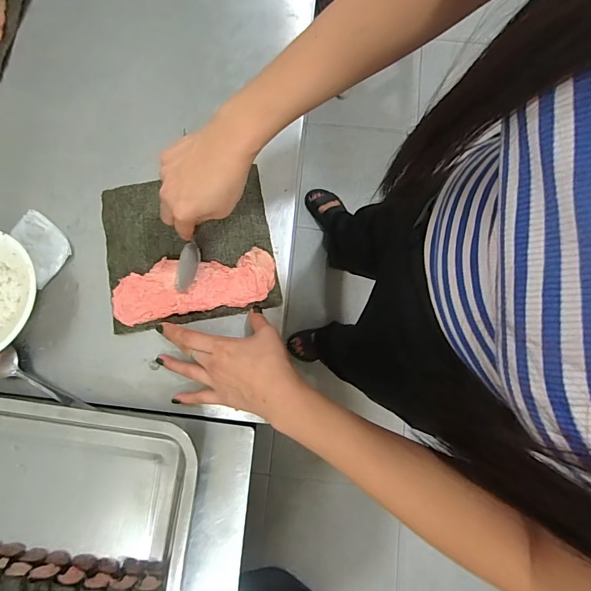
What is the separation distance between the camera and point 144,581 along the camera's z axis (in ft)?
1.226

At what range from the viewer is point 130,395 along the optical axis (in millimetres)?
409

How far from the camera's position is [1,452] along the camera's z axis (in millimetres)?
386

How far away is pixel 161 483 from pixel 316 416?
20.0cm

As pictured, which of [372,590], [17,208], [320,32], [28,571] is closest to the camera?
[320,32]

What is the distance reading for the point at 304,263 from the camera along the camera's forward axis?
128.1 centimetres

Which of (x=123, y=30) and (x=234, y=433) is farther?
(x=123, y=30)

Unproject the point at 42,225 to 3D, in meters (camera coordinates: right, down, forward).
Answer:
(-0.306, -0.084, 0.423)

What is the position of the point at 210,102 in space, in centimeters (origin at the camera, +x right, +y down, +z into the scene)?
(-11.2, -24.8, 47.0)

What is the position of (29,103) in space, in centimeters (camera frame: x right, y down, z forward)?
(-34.4, -24.8, 44.6)

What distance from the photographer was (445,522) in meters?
0.287

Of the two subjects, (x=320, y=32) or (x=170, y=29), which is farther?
(x=170, y=29)

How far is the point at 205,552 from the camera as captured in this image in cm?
40.1

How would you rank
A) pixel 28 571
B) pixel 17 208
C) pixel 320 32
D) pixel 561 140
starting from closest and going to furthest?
pixel 561 140
pixel 320 32
pixel 28 571
pixel 17 208

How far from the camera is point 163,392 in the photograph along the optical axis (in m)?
0.412

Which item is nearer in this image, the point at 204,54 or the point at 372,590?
the point at 204,54

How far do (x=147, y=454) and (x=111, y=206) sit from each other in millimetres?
290

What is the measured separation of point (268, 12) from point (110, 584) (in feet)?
2.268

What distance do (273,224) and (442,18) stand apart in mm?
247

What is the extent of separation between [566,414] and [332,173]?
123.5cm

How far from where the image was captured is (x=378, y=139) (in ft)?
4.414

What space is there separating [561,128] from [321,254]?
44.41 inches

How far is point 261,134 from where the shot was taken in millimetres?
306
